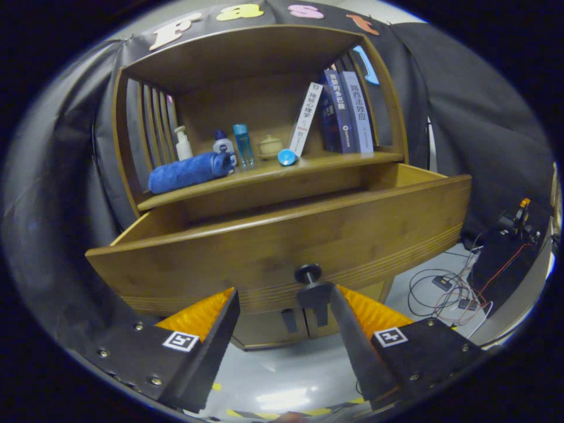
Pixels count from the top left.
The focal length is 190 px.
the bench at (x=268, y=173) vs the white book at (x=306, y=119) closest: the bench
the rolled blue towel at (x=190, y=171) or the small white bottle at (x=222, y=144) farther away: the small white bottle
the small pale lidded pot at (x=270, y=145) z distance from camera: 50.8 cm
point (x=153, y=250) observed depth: 14.8 cm
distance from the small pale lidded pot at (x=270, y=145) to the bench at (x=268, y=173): 25.0 cm
